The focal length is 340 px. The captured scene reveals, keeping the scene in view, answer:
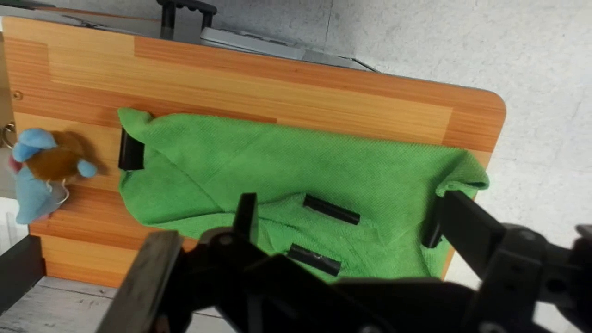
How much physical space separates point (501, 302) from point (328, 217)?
8.24 inches

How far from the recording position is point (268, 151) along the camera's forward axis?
285 mm

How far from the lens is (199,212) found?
0.306 m

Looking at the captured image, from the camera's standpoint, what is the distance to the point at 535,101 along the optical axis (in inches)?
30.15

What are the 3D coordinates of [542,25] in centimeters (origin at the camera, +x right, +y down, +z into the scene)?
(52.3, -30.3, 72.1)

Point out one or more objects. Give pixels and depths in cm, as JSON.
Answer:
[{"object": "wooden counter", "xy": [231, 83], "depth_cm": 27.9}, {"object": "green towel", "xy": [286, 157], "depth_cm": 28.4}]

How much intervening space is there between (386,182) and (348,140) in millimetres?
46

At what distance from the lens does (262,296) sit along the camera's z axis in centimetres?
8.8

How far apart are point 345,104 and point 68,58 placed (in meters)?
0.236

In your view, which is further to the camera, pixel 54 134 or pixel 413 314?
pixel 54 134

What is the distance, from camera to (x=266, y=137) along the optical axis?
0.282m

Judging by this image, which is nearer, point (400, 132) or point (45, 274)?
point (400, 132)

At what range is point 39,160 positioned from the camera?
0.281m

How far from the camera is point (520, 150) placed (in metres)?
0.802

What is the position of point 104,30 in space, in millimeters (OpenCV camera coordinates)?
(-158, -113, 279)

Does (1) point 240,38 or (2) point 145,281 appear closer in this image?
(2) point 145,281

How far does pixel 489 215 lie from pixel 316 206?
16.2cm

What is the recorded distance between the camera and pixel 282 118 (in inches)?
11.21
